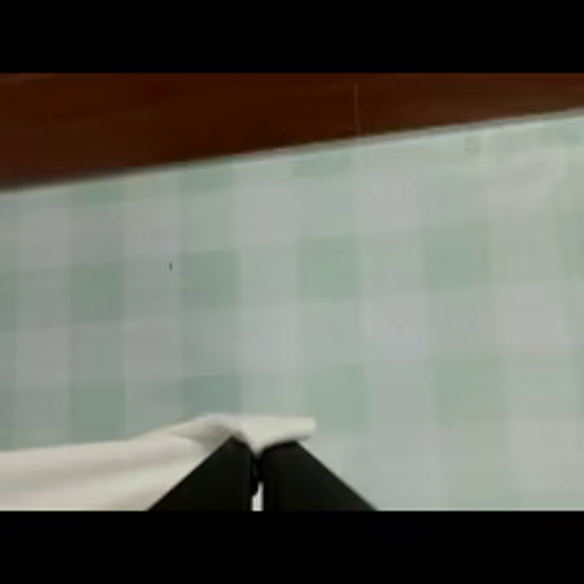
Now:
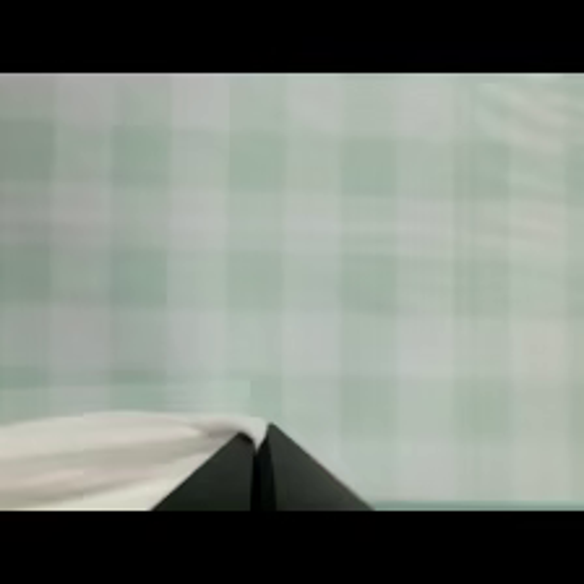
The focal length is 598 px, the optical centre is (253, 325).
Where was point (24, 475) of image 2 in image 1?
out of view
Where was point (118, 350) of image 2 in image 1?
out of view
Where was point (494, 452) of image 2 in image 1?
out of view
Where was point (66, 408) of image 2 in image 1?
out of view
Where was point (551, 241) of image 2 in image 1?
out of view
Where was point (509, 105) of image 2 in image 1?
out of view
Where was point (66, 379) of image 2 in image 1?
out of view
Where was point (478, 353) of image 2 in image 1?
out of view
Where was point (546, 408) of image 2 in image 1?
out of view
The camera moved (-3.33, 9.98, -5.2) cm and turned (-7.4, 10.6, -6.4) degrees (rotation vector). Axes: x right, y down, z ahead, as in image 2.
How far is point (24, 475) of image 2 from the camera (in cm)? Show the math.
In image 1: out of view, so can't triangulate
Depth by eye ≈ 40.4 cm
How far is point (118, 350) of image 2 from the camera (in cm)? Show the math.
In image 1: out of view, so can't triangulate
Depth by eye ≈ 41.0 cm
